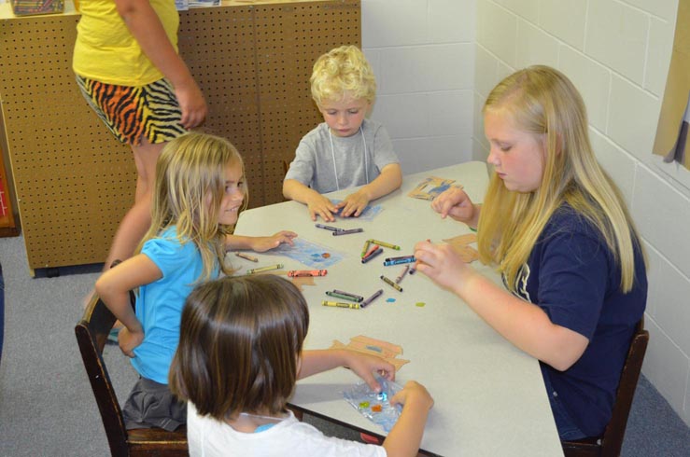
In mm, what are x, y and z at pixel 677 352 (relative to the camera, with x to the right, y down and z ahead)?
(1087, 405, 2680)

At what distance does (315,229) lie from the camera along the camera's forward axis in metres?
2.36

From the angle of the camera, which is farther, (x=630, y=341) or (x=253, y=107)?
(x=253, y=107)

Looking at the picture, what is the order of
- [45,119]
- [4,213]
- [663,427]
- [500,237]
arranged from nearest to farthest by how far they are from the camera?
1. [500,237]
2. [663,427]
3. [45,119]
4. [4,213]

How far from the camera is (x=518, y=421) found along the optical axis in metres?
1.50

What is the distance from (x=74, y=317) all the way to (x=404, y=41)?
6.62ft

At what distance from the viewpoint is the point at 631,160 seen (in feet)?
8.92

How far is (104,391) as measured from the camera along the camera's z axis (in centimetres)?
179

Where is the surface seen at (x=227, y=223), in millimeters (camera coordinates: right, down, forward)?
(-302, -13, 2104)

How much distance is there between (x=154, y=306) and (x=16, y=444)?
3.56 feet

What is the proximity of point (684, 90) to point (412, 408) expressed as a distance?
1368 mm

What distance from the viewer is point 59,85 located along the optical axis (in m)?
3.49

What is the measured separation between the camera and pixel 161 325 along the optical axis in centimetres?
202

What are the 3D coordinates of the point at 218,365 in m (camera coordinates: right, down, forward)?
(-0.21, 0.23, 1.36)

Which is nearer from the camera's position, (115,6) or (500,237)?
(500,237)

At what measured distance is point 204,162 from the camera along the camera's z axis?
2.01m

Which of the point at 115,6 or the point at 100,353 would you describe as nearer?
the point at 100,353

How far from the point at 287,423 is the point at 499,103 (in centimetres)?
86

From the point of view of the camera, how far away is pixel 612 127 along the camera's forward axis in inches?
110

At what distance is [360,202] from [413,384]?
3.15 feet

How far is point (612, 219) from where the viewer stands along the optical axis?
1.71m

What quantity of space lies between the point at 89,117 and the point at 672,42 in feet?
7.79

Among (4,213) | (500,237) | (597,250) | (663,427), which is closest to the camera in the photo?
(597,250)
